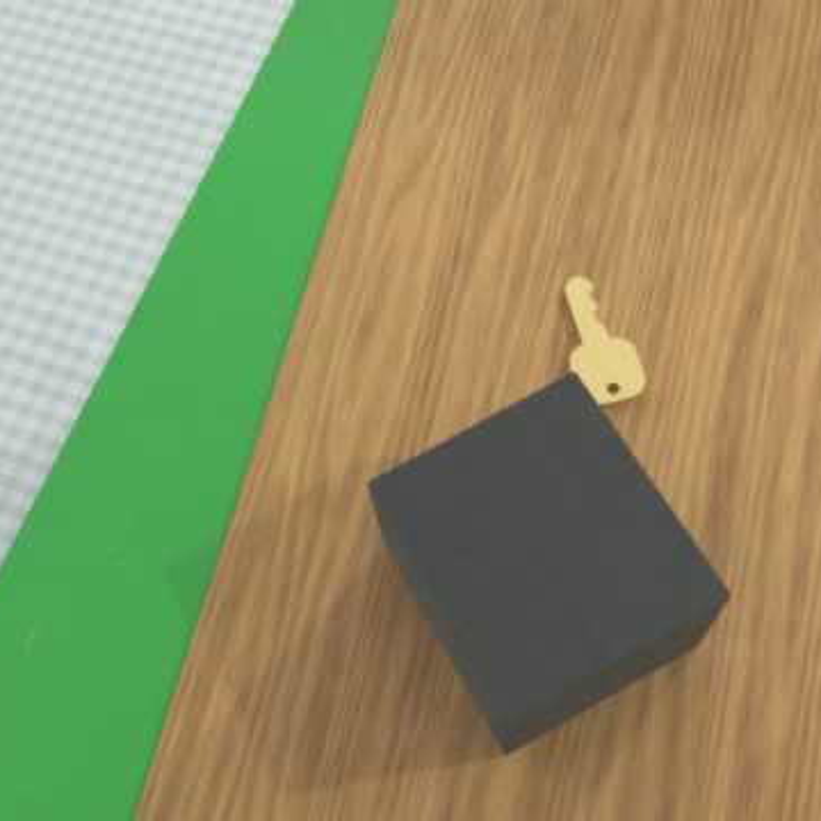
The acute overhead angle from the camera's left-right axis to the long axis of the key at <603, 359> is 77°.
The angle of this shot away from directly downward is 24°.
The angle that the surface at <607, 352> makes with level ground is 1°.
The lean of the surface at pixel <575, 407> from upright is 90°.
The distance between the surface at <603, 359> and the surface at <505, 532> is 9 centimetres.
